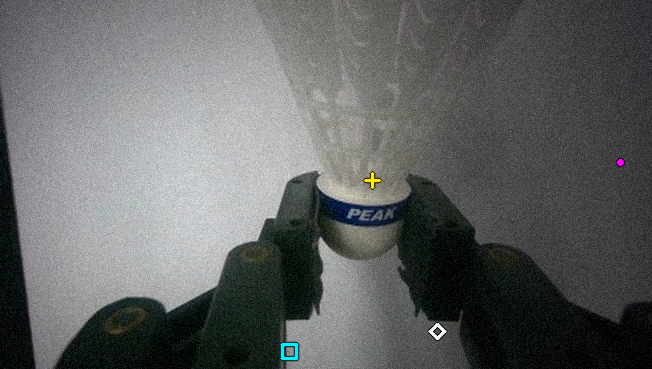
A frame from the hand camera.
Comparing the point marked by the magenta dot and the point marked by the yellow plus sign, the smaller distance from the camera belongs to the point marked by the yellow plus sign.
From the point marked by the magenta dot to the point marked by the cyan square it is 17.4 centimeters.
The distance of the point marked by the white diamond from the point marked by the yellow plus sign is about 11.7 centimeters.
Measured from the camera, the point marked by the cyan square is 15.7 centimeters away.
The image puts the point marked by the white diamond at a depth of 15.3 centimeters.
